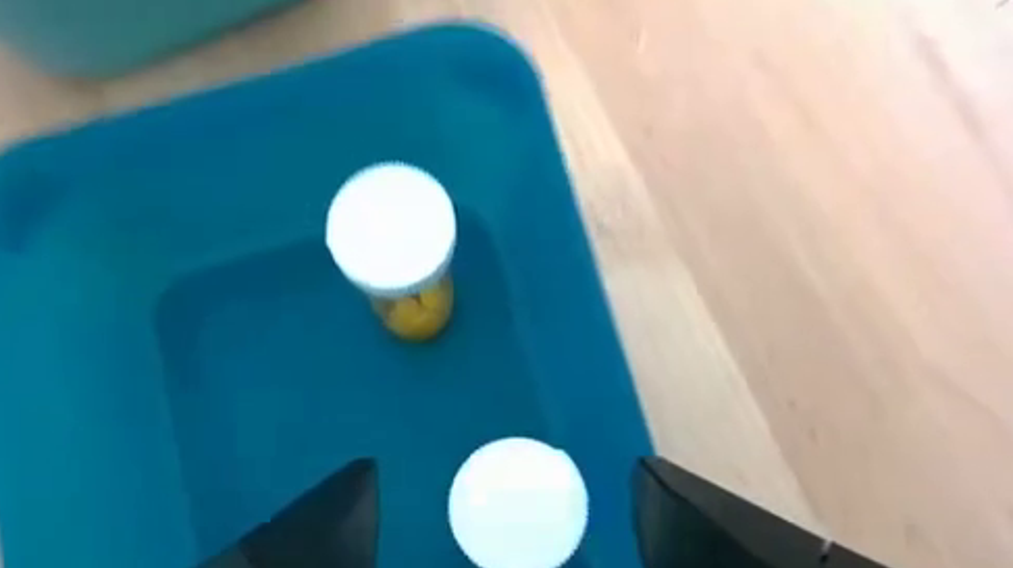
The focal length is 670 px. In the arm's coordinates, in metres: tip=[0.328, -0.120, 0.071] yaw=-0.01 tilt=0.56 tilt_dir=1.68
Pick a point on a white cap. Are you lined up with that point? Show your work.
White cap: at (392, 211)
Where the gripper would land: (503, 483)
Gap right in the picture ≈ -0.022 m
Gap up in the picture ≈ 0.054 m
Picture right, in the arm's axes = (cos(yaw), sin(yaw)) = (cos(-0.01), sin(-0.01)) = (1.000, -0.010)
Picture up, in the arm's axes = (-sin(yaw), cos(yaw)) = (0.010, 1.000)
Move = gap right × picture right + gap up × picture up = -0.022 × (1.000, -0.010) + 0.054 × (0.010, 1.000) = (-0.021, 0.054) m
Goal = tip + move = (0.328, -0.120) + (-0.021, 0.054) = (0.307, -0.066) m
Distance to move = √((-0.021)² + 0.054²) = 0.058 m
Lined up (within 0.02 m)? 0.058 ≥ 0.02, so no
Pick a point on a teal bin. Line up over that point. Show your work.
Teal bin: at (88, 32)
Where the gripper would land: (503, 483)
Gap right in the picture ≈ -0.113 m
Gap up in the picture ≈ 0.125 m
Picture right, in the arm's axes = (cos(yaw), sin(yaw)) = (cos(-0.01), sin(-0.01)) = (1.000, -0.010)
Picture up, in the arm's axes = (-sin(yaw), cos(yaw)) = (0.010, 1.000)
Move = gap right × picture right + gap up × picture up = -0.113 × (1.000, -0.010) + 0.125 × (0.010, 1.000) = (-0.112, 0.126) m
Goal = tip + move = (0.328, -0.120) + (-0.112, 0.126) = (0.216, 0.006) m
Distance to move = √((-0.112)² + 0.126²) = 0.169 m
Lined up already (within 0.02 m)? 0.169 ≥ 0.02, so no
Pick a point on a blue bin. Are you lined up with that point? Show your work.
Blue bin: at (194, 373)
Where the gripper would land: (503, 483)
Gap right in the picture ≈ -0.089 m
Gap up in the picture ≈ 0.033 m
Picture right, in the arm's axes = (cos(yaw), sin(yaw)) = (cos(-0.01), sin(-0.01)) = (1.000, -0.010)
Picture up, in the arm's axes = (-sin(yaw), cos(yaw)) = (0.010, 1.000)
Move = gap right × picture right + gap up × picture up = -0.089 × (1.000, -0.010) + 0.033 × (0.010, 1.000) = (-0.089, 0.034) m
Goal = tip + move = (0.328, -0.120) + (-0.089, 0.034) = (0.239, -0.086) m
Distance to move = √((-0.089)² + 0.034²) = 0.095 m
Lined up (within 0.02 m)? 0.095 ≥ 0.02, so no
